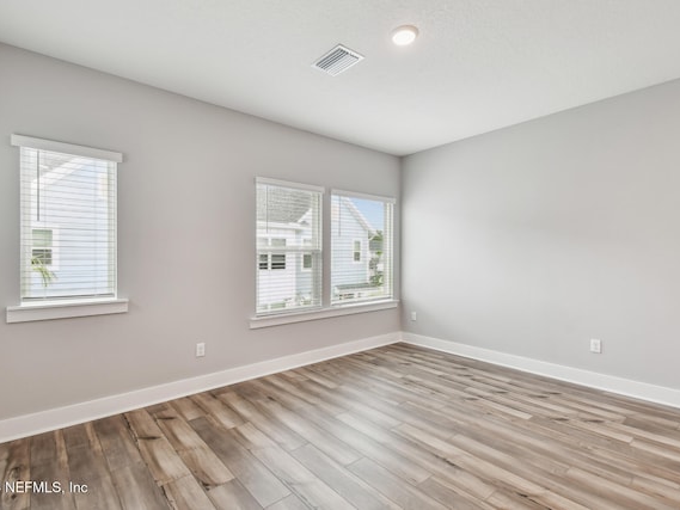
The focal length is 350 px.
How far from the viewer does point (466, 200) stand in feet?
14.1

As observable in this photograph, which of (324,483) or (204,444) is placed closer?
(324,483)

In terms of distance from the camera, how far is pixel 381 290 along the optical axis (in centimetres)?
496

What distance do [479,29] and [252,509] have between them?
306 centimetres

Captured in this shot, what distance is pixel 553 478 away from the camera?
195 centimetres

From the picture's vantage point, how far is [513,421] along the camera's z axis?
103 inches

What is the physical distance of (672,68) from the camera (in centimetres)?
269

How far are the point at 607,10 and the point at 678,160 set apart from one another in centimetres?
160

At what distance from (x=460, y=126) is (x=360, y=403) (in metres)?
3.10

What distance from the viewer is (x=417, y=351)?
4485mm

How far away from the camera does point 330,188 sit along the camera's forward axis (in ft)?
13.8

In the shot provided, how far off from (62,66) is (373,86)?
7.84ft

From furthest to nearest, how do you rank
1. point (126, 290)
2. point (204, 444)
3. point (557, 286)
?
point (557, 286), point (126, 290), point (204, 444)

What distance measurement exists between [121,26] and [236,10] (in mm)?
791

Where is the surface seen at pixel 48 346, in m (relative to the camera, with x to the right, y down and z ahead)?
(-2.11, 0.67, 2.50)

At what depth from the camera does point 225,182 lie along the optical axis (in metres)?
3.37

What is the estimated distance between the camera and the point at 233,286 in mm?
3429

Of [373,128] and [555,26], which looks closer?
[555,26]

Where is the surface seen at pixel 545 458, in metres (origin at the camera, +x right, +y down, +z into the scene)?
(1.28, 1.26, 2.14)

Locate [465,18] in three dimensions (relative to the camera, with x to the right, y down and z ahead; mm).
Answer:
(769, -1446, 2112)

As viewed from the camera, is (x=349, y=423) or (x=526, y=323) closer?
(x=349, y=423)

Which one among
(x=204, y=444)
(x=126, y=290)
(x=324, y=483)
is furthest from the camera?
(x=126, y=290)

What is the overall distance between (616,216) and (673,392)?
1540 millimetres
